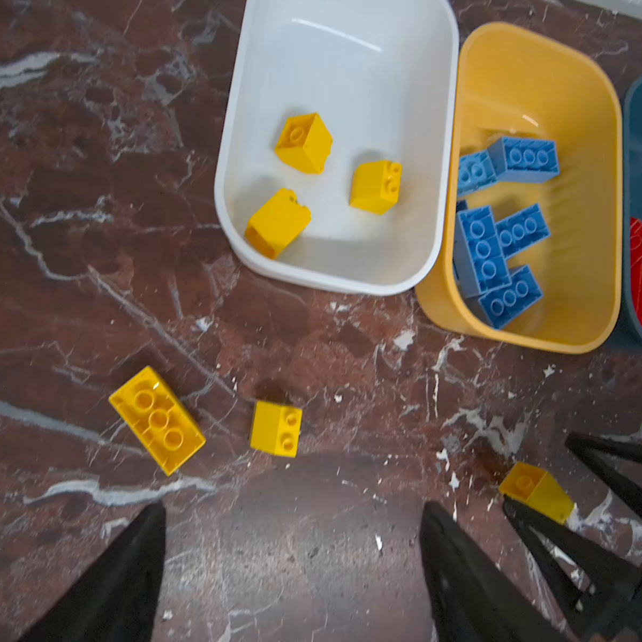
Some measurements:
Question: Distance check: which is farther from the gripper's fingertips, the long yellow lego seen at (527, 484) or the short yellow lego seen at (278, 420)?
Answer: the long yellow lego

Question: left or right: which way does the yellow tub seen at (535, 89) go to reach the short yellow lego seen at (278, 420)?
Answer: left

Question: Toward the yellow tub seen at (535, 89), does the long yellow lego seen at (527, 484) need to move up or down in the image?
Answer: up

